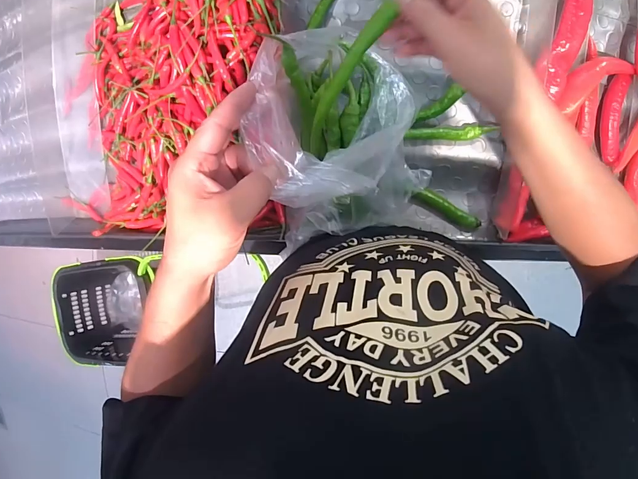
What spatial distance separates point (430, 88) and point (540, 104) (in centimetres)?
23.5

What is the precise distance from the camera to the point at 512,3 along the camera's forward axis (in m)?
0.375

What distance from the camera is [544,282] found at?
1312 mm

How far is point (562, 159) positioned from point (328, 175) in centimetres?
20.0

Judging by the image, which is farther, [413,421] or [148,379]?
[148,379]

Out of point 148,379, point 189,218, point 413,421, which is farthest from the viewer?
point 148,379

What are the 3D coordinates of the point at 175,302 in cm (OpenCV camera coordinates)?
(-12.3, 5.2, 30.2)

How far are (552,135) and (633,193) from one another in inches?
13.21

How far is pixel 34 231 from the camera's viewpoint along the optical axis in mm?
635

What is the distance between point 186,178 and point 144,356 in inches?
6.99

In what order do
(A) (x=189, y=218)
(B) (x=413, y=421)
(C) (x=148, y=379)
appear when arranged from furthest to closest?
(C) (x=148, y=379), (A) (x=189, y=218), (B) (x=413, y=421)

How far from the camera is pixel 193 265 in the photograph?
0.285m

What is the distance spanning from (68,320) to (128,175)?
102.8cm

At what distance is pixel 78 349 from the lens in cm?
114.9

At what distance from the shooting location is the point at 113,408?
326 millimetres

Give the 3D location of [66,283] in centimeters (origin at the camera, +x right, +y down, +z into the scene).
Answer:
(-96.7, 15.5, 120.0)

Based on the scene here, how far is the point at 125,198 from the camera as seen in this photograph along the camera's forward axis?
0.542m

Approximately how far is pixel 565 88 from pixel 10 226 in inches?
42.12

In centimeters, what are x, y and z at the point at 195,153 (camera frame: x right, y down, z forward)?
(-9.4, -6.5, 26.9)

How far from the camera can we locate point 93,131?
51.2 cm

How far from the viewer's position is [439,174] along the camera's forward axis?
1.703ft
